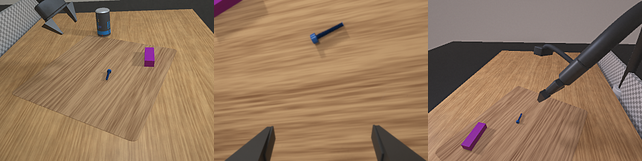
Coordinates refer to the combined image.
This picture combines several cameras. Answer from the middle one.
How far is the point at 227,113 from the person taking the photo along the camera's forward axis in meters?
0.349

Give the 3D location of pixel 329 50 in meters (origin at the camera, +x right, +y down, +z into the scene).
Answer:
(0.013, -0.045, 0.313)

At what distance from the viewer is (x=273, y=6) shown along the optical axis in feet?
1.111

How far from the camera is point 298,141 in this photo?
31.8 cm

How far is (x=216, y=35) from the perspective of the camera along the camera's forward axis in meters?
0.362

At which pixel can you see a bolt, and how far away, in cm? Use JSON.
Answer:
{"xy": [324, 33], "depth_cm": 30.5}

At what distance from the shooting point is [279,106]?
32.8 cm

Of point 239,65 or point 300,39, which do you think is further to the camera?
point 239,65

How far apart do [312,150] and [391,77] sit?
15.7 cm

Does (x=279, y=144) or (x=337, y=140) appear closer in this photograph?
(x=337, y=140)

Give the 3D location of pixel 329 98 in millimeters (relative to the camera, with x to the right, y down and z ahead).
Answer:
(12, 27, 310)

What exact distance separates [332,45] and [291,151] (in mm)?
174

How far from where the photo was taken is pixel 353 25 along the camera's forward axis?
0.306 m

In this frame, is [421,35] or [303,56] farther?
[303,56]

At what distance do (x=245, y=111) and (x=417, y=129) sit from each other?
0.263 meters

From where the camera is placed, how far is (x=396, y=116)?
287mm

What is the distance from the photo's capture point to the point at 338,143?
30.4 centimetres

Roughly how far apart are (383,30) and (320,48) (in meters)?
0.095
